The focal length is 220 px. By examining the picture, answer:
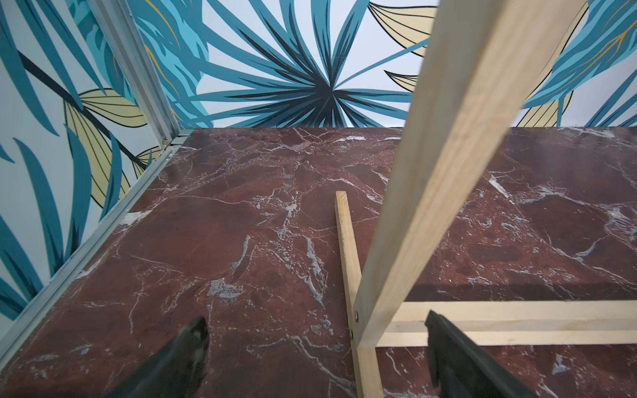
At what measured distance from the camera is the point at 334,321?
0.591 ft

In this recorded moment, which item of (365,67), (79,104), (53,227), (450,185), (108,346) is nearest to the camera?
(450,185)

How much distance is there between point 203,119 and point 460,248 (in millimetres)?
463

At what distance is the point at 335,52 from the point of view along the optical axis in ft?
1.202

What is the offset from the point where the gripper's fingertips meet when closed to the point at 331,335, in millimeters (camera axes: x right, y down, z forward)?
(11, 49, 78)

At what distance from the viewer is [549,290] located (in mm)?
198

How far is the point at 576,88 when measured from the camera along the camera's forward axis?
0.409m

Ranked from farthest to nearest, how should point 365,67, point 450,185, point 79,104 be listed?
point 365,67 → point 79,104 → point 450,185

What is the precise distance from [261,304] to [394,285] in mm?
137

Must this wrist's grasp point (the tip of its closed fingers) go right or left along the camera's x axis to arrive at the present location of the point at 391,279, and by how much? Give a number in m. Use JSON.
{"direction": "right", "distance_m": 0.028}

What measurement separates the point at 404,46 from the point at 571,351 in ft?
1.298

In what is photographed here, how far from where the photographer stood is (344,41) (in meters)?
0.358

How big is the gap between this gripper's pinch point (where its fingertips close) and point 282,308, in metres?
0.104

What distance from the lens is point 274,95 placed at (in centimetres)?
40.7

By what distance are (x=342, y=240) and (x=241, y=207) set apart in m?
0.134

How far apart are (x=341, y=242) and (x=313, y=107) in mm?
294

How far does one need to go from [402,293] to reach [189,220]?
246 mm

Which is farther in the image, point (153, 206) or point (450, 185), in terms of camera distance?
point (153, 206)

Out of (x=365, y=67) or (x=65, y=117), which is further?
(x=365, y=67)

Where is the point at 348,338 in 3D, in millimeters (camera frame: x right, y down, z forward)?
(24, 101, 172)

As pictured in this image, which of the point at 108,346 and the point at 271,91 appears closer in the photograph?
the point at 108,346

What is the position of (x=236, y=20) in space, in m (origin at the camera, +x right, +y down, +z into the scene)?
(-0.124, -0.253, 0.338)

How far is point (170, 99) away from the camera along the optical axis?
1.343 ft

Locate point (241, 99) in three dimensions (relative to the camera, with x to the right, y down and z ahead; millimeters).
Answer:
(-141, -170, 411)

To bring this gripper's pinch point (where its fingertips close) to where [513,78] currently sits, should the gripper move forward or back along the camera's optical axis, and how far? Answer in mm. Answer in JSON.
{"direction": "back", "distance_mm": 55}

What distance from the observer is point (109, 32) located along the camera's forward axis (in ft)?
1.058

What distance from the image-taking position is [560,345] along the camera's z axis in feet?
0.554
